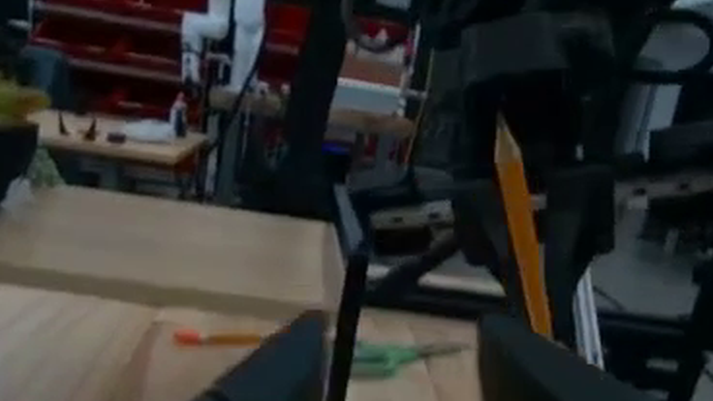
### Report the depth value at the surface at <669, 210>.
32.0 centimetres

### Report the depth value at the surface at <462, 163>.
31.8 centimetres

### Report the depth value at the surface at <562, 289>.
27.4 centimetres

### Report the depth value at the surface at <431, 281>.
84.0 centimetres

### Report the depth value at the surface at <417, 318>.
75.3 centimetres

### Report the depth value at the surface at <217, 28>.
264.4 centimetres

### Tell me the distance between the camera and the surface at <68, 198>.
45.5 centimetres

